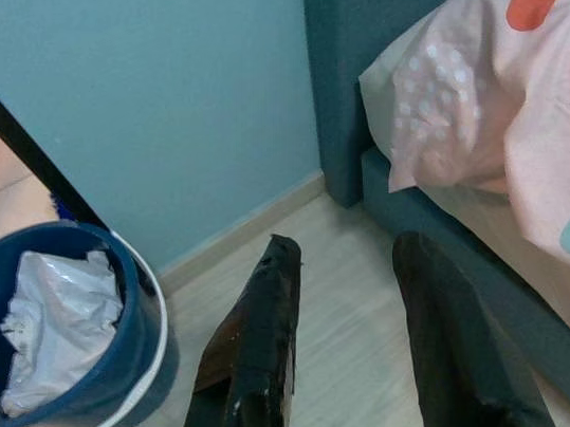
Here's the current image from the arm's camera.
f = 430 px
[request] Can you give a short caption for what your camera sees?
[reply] Bedroom corner between a bin and a bed
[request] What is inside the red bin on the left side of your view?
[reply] The bin is blue, not red, and it has a crumpled white plastic bag in it.
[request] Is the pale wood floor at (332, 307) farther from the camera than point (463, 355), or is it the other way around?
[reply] The pale wood floor at (332, 307)
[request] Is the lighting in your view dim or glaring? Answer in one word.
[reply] Dim
